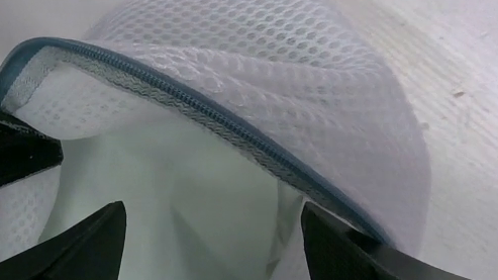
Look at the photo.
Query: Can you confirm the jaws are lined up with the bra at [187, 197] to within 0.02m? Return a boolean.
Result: false
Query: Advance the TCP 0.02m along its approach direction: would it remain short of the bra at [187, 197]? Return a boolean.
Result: true
